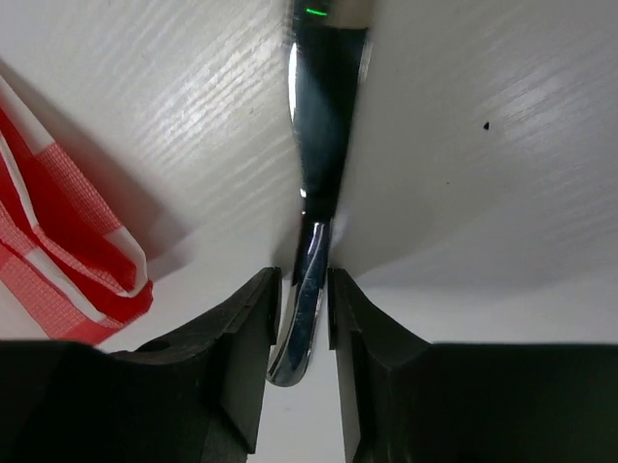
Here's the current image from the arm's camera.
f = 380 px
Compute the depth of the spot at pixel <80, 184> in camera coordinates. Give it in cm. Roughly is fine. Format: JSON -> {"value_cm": 13}
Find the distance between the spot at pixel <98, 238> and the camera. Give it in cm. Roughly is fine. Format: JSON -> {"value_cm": 13}
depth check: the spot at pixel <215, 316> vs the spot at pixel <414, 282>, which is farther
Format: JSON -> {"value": "spot at pixel <414, 282>"}
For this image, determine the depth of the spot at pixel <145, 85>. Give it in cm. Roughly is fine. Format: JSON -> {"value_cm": 11}
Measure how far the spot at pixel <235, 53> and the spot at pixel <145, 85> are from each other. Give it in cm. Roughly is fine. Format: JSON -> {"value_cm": 3}
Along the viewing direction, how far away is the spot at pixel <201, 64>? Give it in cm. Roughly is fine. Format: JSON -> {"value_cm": 11}
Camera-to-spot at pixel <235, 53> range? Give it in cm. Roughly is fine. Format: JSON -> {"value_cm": 10}
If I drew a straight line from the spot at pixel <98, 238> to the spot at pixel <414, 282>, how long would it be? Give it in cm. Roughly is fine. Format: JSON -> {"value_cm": 11}
